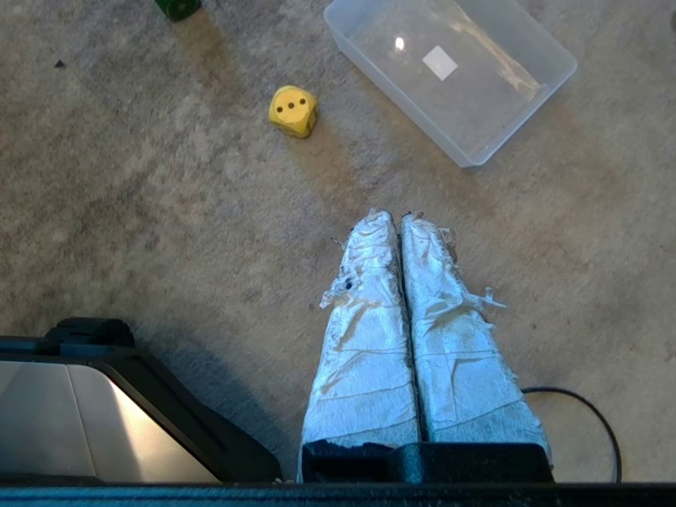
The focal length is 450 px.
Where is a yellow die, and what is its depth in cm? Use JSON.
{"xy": [295, 104], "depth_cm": 55.9}
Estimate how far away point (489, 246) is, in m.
0.605
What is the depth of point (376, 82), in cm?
59.3
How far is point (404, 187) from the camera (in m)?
0.607
